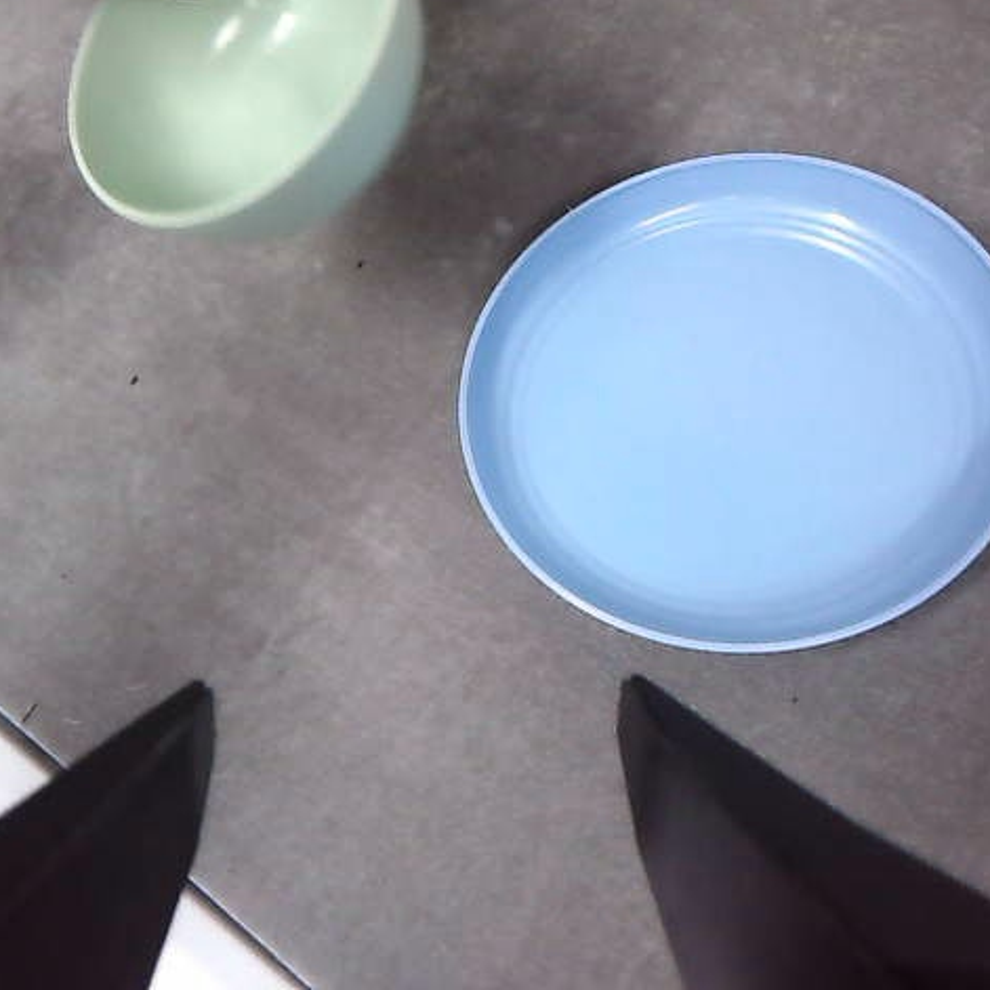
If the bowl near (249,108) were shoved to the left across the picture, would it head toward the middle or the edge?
the edge
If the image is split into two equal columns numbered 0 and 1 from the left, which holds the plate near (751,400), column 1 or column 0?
column 1
